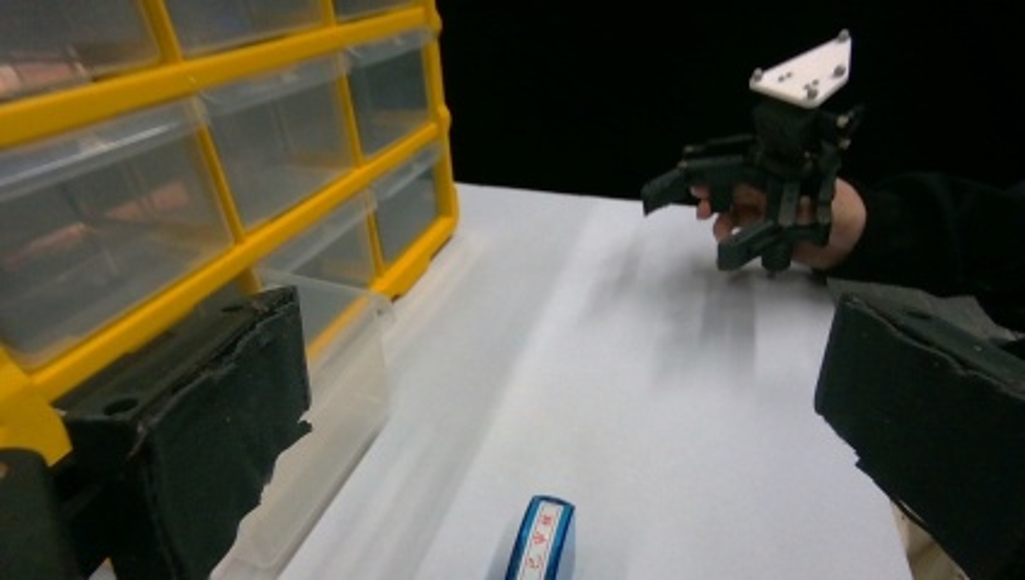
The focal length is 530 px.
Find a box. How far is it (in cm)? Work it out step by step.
Pixel: (112, 221)
Endpoints: (71, 133), (123, 310)
Apparent size = sqrt((123 - 71)**2 + (310 - 133)**2) = 184 px
Real size ~ 7.8 cm
Distance = focal length * real size / apparent size = 530 * 7.8 / 184 = 22.5 cm
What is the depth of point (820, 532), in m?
0.270
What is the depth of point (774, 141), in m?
0.376
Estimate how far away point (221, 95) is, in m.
0.258
